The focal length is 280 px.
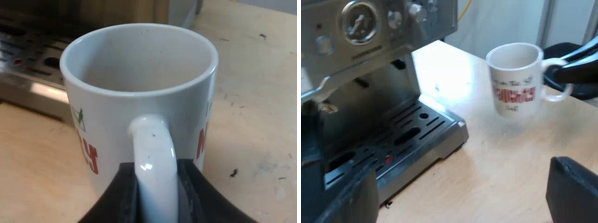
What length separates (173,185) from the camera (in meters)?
0.099

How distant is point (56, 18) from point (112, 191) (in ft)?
1.204

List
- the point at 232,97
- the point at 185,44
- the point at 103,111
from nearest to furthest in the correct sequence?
the point at 103,111 → the point at 185,44 → the point at 232,97

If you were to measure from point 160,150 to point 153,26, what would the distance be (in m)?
0.100

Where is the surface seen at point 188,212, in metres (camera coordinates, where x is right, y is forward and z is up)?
(0.010, 0.083, -0.028)

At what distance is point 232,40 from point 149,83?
35.5cm

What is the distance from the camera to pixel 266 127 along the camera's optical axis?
382 mm

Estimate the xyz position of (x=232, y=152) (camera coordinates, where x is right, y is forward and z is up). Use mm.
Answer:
(99, 353, -44)

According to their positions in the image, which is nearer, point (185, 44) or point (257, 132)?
point (185, 44)

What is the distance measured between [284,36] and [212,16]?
138mm

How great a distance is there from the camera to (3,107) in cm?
37.8

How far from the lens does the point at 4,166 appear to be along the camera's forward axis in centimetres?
32.4

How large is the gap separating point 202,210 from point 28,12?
41.6cm

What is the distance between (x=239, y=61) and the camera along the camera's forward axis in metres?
0.469

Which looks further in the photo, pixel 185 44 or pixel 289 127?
pixel 289 127

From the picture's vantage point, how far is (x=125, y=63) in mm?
189

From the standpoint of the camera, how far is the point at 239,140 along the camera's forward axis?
0.365 m

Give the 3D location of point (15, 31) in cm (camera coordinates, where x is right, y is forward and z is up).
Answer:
(-18.8, 39.1, 11.6)

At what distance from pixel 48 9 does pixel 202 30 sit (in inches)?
10.51

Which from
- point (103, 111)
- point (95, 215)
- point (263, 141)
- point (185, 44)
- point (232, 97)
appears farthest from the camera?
point (232, 97)

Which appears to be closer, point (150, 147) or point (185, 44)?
point (150, 147)

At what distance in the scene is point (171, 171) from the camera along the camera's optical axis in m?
0.101

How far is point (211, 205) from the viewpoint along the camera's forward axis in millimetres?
77
